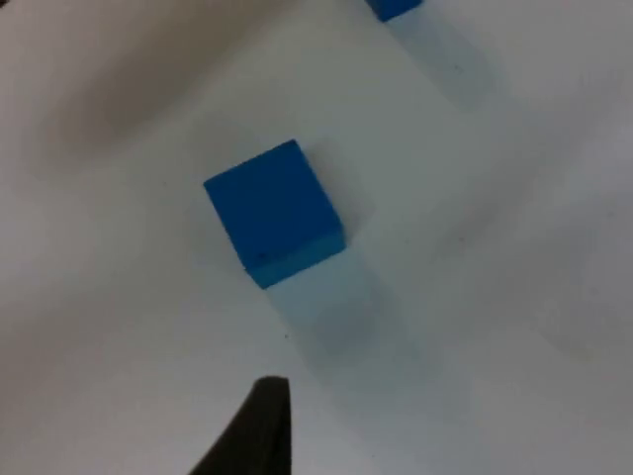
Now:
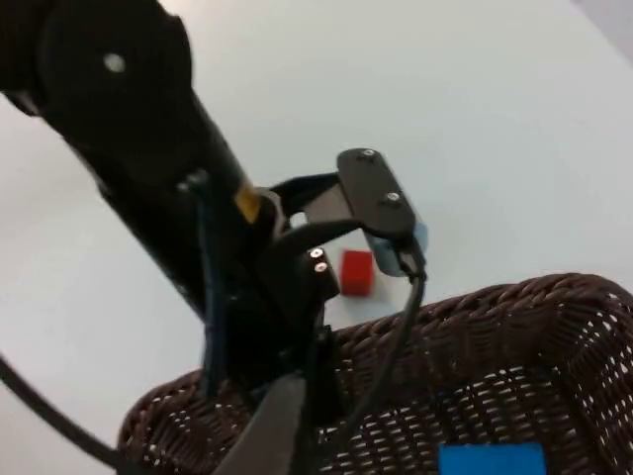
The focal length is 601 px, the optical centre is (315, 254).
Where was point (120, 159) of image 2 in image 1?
moved
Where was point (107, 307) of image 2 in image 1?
out of view
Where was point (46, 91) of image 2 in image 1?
moved
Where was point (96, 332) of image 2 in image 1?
out of view
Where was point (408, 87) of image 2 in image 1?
out of view
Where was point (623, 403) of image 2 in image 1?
out of view
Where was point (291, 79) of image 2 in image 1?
out of view
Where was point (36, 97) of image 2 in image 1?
moved
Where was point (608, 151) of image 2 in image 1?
out of view
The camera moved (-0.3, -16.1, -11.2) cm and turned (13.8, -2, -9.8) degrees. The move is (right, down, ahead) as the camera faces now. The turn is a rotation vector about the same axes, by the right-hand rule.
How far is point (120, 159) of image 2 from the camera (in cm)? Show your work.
Same point in image 1: it moved, so can't triangulate
Estimated depth ≈ 21.3 cm
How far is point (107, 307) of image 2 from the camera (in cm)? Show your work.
Same point in image 1: out of view, so can't triangulate
Estimated depth ≈ 52.2 cm
